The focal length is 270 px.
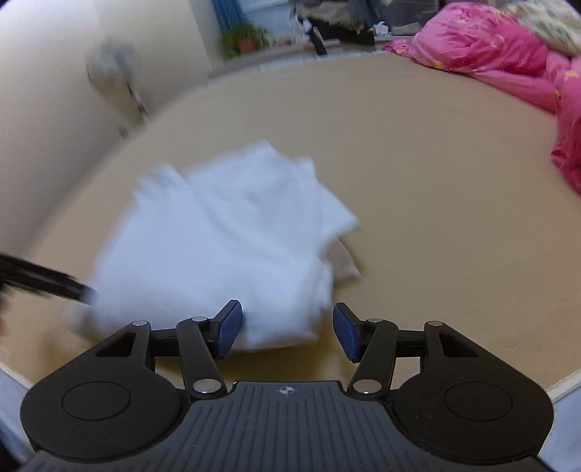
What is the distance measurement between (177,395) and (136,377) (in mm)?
13

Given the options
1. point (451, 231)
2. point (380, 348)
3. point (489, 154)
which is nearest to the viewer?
point (380, 348)

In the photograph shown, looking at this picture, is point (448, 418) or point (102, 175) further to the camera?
point (102, 175)

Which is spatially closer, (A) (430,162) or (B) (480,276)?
(B) (480,276)

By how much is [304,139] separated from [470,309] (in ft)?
1.362

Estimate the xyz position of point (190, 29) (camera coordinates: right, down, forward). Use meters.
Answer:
(-0.775, -1.616, 1.441)

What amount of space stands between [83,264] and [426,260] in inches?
20.85

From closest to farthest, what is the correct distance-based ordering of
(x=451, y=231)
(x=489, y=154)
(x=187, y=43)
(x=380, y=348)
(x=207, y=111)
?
(x=380, y=348), (x=451, y=231), (x=489, y=154), (x=207, y=111), (x=187, y=43)

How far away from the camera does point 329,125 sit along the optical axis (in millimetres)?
533

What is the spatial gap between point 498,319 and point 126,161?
0.932 meters

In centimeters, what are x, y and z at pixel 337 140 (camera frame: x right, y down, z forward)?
(8.0, -19.8, 47.8)

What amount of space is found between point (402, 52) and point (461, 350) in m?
1.486

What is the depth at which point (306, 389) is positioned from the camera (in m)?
0.054

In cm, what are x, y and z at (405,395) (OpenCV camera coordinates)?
(2.4, 3.3, 5.0)

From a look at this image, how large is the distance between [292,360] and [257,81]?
1172mm

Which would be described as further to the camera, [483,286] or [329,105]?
[329,105]

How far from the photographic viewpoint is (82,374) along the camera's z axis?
0.153 feet

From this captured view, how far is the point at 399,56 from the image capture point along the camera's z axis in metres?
1.088

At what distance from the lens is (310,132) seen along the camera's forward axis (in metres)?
0.522

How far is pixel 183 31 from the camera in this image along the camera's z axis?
56.69 inches

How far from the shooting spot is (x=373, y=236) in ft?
0.987

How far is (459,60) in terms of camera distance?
67.1cm

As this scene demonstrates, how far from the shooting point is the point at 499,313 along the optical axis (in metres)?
0.209
